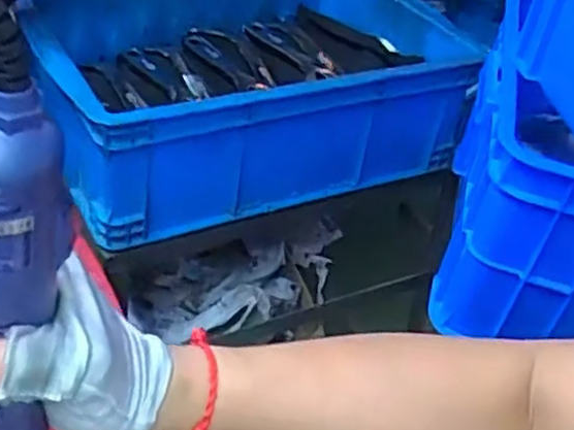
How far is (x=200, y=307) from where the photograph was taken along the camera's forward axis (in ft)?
3.222

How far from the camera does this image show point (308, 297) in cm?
103.1

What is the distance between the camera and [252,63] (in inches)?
37.65

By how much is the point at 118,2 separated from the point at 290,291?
465 mm

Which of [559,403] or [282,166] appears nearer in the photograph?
[559,403]

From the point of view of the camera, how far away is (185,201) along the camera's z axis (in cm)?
76.9

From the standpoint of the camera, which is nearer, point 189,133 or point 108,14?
point 189,133

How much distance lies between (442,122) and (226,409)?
2.083 ft

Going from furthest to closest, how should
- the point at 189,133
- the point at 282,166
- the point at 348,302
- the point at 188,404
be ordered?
the point at 348,302, the point at 282,166, the point at 189,133, the point at 188,404

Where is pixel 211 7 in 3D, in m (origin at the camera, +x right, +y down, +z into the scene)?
(-0.103, -0.282, 0.987)

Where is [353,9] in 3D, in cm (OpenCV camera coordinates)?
(9.1, -28.3, 100.8)

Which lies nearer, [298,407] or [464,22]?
[298,407]

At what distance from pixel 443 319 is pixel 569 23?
0.273 m

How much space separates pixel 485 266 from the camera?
62.2 cm

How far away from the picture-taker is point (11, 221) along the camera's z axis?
219 millimetres

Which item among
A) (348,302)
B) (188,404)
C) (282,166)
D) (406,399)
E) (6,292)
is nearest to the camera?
(6,292)

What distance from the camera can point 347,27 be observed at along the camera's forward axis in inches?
39.94

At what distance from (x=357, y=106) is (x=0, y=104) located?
631 mm

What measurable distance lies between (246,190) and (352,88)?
0.520 ft

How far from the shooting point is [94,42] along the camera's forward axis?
944 millimetres

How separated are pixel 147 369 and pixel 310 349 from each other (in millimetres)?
94

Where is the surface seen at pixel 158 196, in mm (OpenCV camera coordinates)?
(-131, -19, 747)

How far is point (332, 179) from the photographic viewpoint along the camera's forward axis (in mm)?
868
